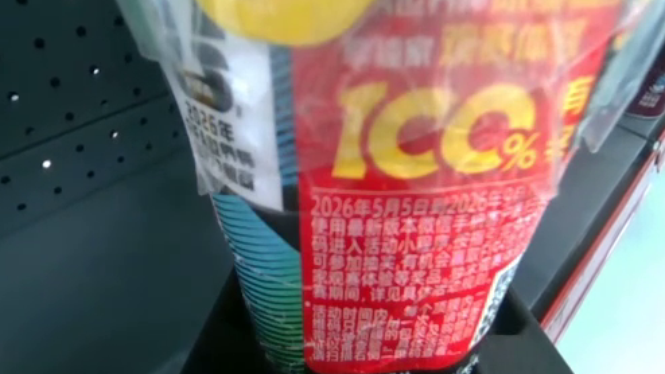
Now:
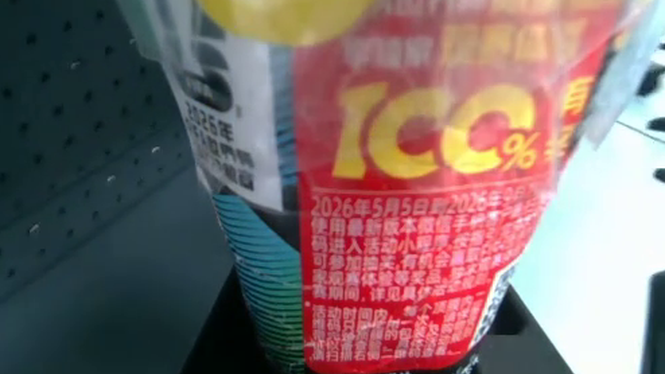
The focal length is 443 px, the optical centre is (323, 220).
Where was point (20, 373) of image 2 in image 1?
[148, 228]
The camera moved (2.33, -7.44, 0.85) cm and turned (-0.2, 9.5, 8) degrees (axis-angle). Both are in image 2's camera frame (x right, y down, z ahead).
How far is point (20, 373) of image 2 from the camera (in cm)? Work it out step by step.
Match in image 1: (148, 228)
Lens distortion: small
Corrected for the turn = (148, 228) rotated by (0.2, -9.5, -8) degrees = (60, 259)
Shift in y = 259 - 373 = -114 px
Pixels from centre = 259 - 220 = 39 px
Depth = (focal length · move down - pixels from centre · move ahead) / shift = (443 · (-7.44) - 39 · 0.85) / (-114) = (-3295.92 - 33.15) / (-114) = -3329.07 / (-114) = 29.2 cm
